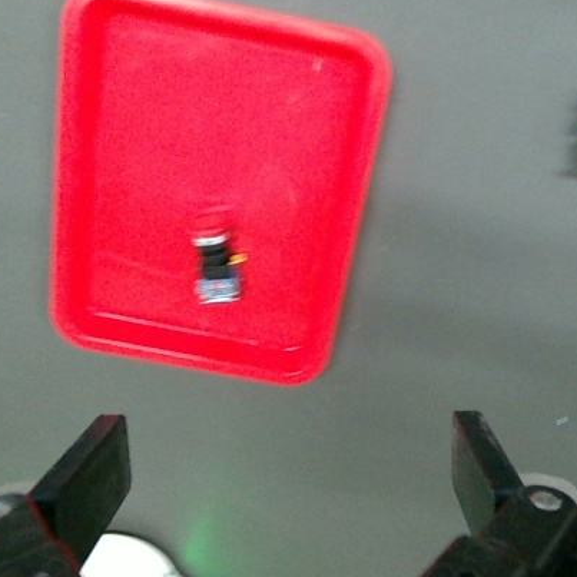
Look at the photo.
Operator: In the wrist camera image, what side-to-side and up-down translation aligns the tool tip with the red tray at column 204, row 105?
Robot: Left: 99 mm, up: 151 mm
Operator: How far past the fingertips, in the pointing direction, is the red tray?
Robot: 336 mm
